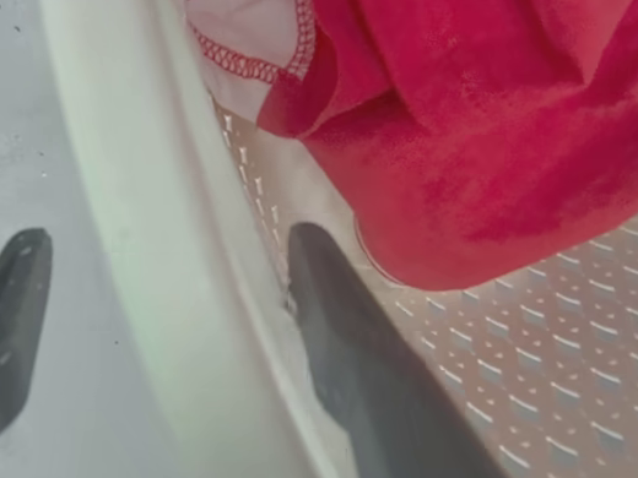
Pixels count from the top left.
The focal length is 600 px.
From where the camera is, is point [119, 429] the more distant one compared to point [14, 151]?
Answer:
Yes
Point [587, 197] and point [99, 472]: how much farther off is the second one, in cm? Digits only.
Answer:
9.0
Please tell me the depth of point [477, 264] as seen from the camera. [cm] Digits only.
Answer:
20.8
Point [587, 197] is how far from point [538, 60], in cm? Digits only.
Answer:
5.2
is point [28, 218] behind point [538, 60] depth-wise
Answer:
Yes
